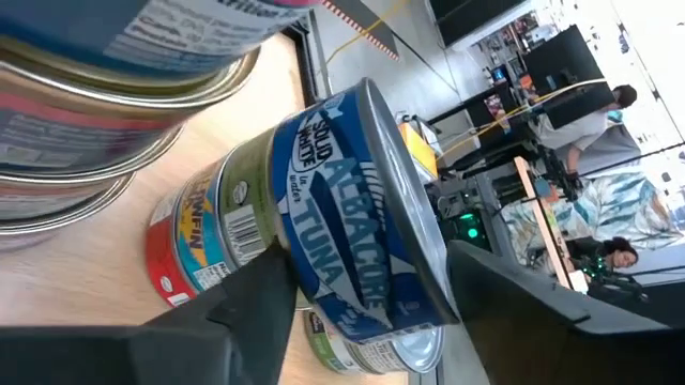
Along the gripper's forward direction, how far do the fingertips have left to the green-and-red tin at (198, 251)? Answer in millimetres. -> 26 millimeters
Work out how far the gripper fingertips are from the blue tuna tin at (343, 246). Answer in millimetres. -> 24 millimeters
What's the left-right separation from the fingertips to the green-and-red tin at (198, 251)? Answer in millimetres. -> Left by 70 millimeters
